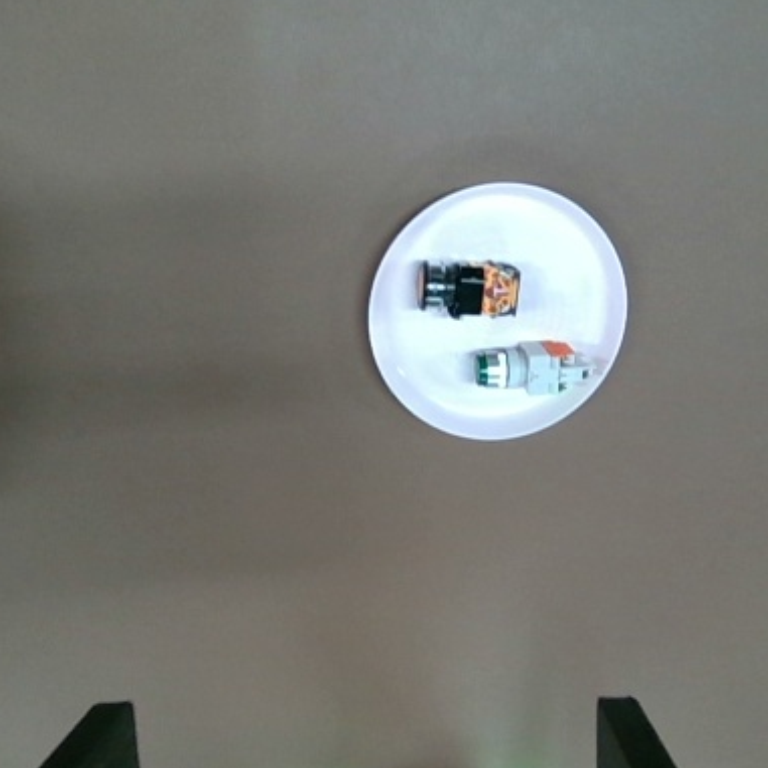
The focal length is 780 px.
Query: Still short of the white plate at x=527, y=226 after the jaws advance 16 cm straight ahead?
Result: Yes.
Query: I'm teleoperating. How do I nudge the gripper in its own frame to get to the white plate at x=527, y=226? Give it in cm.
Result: Right by 9.0 cm, up by 15.6 cm, forward by 39.4 cm.
